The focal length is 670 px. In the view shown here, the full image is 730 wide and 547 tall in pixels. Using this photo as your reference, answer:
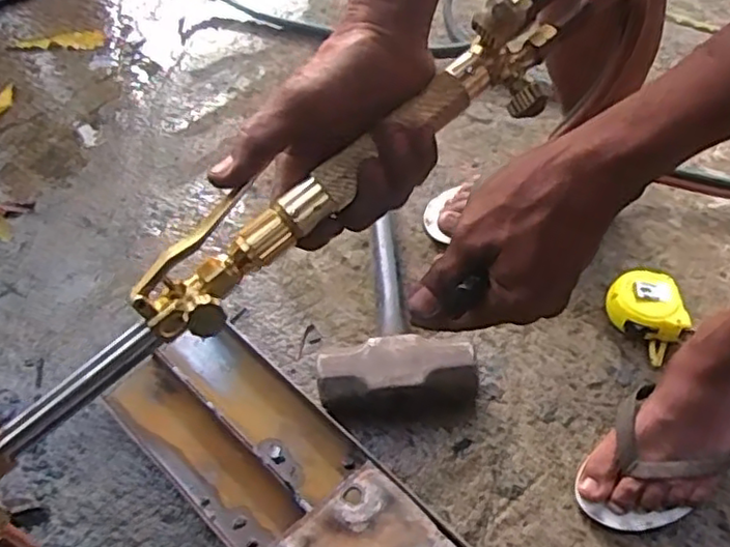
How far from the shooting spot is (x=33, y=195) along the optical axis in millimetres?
921

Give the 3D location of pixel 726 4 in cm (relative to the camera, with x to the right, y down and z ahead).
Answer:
(64.6, -47.6, 123.1)

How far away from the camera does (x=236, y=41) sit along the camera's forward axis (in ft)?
3.573

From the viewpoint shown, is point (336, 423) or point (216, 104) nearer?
point (336, 423)

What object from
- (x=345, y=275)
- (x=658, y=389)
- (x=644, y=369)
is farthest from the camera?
(x=345, y=275)

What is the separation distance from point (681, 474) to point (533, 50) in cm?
39.5

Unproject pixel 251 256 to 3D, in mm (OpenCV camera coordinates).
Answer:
(-64, -9, 381)

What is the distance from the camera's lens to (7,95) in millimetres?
1048

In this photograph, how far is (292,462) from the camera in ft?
2.117

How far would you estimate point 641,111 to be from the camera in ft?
1.011

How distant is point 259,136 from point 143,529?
44.3cm

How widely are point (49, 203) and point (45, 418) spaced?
24.65 inches

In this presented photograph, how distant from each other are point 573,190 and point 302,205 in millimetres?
149

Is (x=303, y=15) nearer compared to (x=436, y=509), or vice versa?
(x=436, y=509)

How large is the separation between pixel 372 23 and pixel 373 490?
1.314 feet

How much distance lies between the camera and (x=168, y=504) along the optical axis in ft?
2.096

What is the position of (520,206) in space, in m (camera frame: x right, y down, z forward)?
(0.077, -0.032, 0.334)

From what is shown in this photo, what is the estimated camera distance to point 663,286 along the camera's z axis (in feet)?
2.353

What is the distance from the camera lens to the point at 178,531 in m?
0.620

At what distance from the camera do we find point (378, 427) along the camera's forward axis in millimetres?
671

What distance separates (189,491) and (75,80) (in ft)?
2.399

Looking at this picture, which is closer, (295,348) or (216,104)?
(295,348)

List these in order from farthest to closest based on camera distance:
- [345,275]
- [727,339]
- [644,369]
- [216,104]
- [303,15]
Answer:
[303,15] → [216,104] → [345,275] → [644,369] → [727,339]
